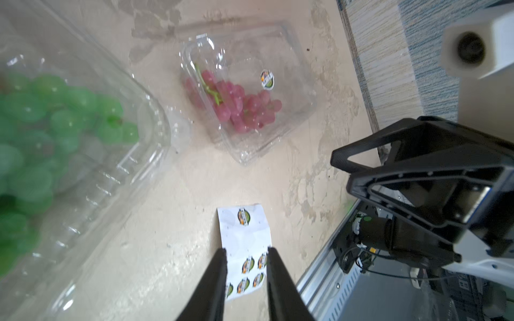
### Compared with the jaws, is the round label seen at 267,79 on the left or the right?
Relative to the end effector, the round label seen at 267,79 falls on the right.

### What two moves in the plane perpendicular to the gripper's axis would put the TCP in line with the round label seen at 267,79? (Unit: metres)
Aligning the claw with the round label seen at 267,79 in the tool frame takes 0.022 m right and 0.067 m up.

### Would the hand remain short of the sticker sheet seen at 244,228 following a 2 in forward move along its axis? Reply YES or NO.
YES

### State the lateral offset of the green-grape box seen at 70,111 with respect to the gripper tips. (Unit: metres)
The lateral move that lines the hand up with the green-grape box seen at 70,111 is 0.128 m left.

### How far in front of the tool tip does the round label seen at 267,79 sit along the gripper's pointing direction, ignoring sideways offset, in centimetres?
The forward offset of the round label seen at 267,79 from the gripper's fingertips along the approach axis is 16.7 cm.

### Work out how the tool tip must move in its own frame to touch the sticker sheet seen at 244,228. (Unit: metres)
Measured from the fingertips in the end effector's frame, the sticker sheet seen at 244,228 lies 0.006 m left, 0.104 m down and 0.114 m forward.

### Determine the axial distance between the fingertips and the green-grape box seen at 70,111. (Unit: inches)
Measured along the approach axis, the fingertips are short of the green-grape box seen at 70,111 by 2.6 in.

